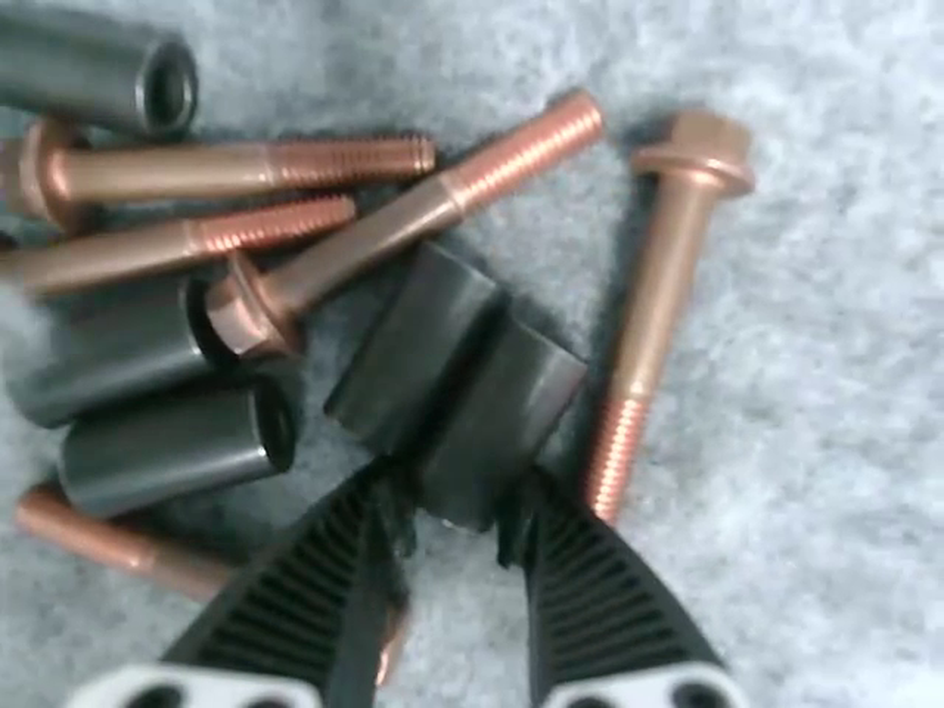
Q1. what is distance of the copper bolt at 663,295 to the camera
Give it in cm. Spell it out.
A1. twelve centimetres

Q2. What's the z-distance of the black sleeve at 509,406 from the camera? Give it in cm. Spell it out.
A2. twelve centimetres

Q3. The black sleeve at 509,406 length? Give it in cm. Spell it out.
A3. four centimetres

Q4. Compared to 3.5 centimetres, is the black sleeve at 509,406 wider?
A4. no

